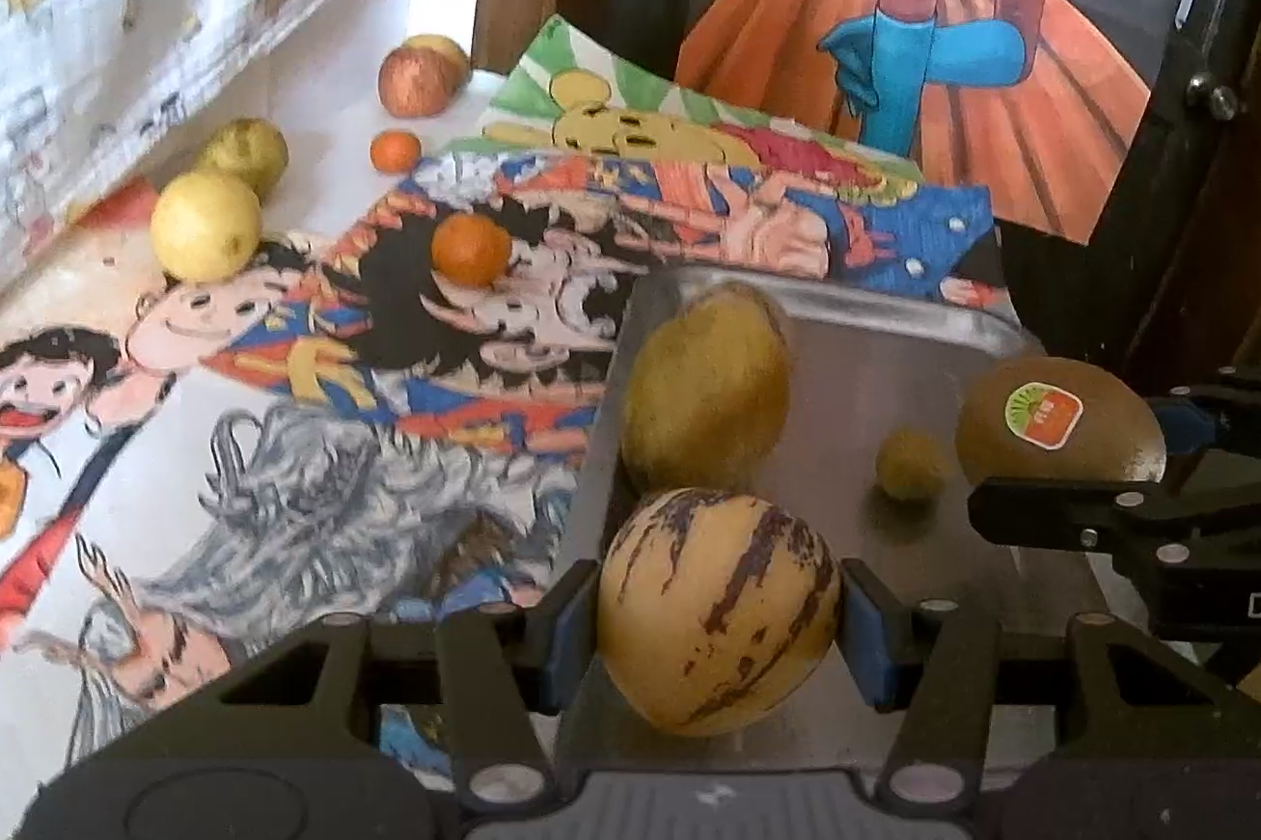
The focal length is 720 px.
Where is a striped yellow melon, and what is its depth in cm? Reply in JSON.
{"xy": [719, 597], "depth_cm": 12.1}
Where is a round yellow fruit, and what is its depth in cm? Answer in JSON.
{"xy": [205, 227], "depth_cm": 25.2}
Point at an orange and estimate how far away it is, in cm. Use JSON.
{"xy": [472, 248], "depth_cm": 30.3}
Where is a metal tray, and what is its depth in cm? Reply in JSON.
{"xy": [874, 362], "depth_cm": 32.5}
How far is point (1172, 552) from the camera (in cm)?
11.9
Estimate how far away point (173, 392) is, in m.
0.203
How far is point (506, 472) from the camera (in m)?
0.226
